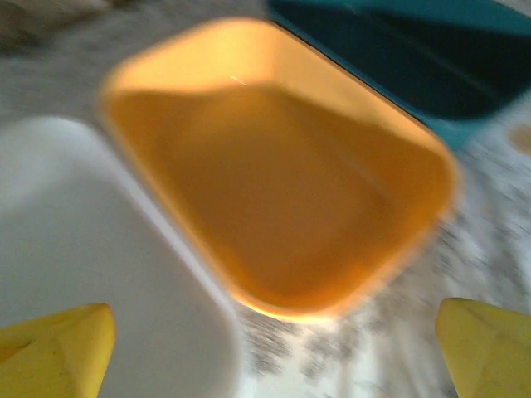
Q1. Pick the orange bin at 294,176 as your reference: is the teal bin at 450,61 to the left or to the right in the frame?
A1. right

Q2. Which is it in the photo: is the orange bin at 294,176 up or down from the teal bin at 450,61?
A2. down

